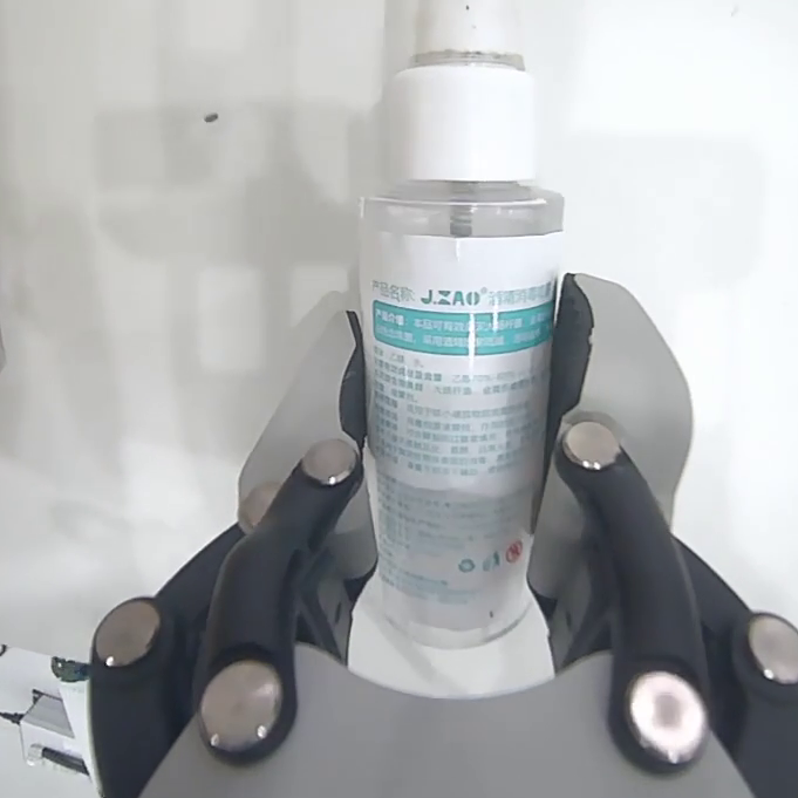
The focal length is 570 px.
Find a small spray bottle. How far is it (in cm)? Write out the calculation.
Position in the image: (458, 271)
Endpoints: (359, 260), (558, 273)
Apparent size = √((558 − 359)² + (273 − 260)²) = 199 px
Real size ≈ 3.5 cm
Depth = focal length × real size ÷ apparent size = 570 × 3.5 ÷ 199 = 10.0 cm
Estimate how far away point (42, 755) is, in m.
1.04
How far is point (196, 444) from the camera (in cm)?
16.8
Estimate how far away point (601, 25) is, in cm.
12.5
